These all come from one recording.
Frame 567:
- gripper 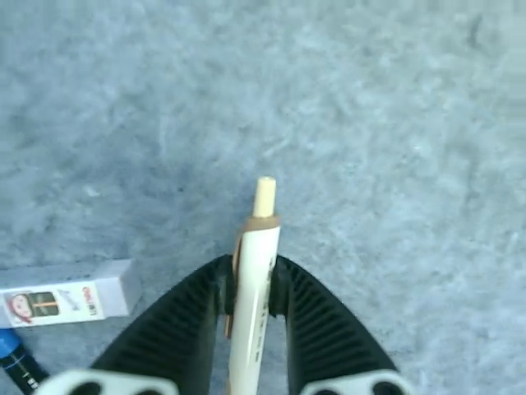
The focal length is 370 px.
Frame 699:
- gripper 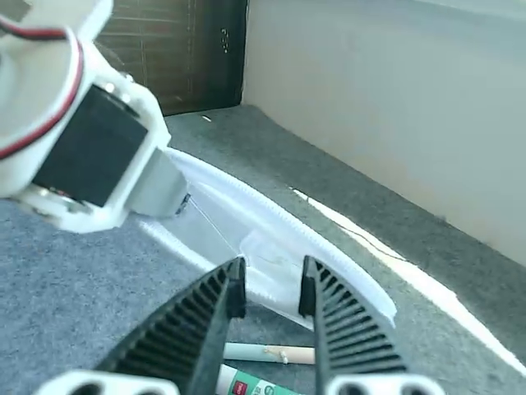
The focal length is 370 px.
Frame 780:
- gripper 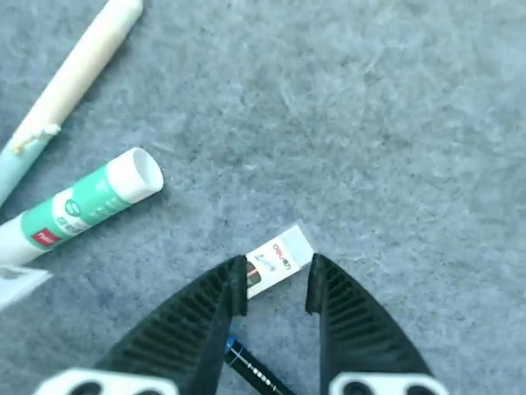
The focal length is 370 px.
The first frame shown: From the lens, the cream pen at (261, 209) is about 12.1cm away.
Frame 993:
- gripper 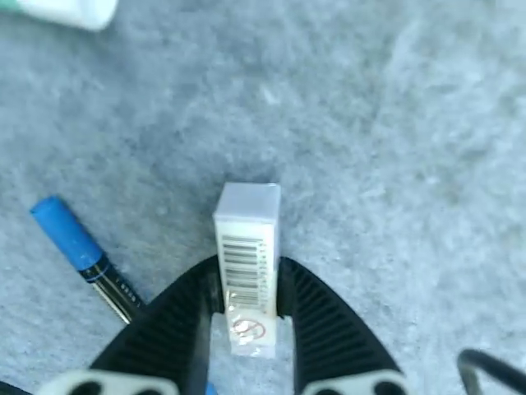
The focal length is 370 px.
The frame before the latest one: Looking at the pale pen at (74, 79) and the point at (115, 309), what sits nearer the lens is the pale pen at (74, 79).
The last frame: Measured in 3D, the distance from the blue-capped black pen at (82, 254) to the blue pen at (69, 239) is 0.7cm.
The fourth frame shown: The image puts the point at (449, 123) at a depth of 9.3cm.
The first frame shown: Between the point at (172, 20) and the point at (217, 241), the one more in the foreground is the point at (172, 20).
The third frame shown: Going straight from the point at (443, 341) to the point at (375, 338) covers 8.4cm.
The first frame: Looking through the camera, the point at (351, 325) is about 9.4cm away.
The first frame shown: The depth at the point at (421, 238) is 13.1cm.
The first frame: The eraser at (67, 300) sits 12.7cm from the camera.
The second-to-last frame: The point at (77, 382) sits 7.2cm from the camera.
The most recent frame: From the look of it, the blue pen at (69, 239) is 11.9cm from the camera.
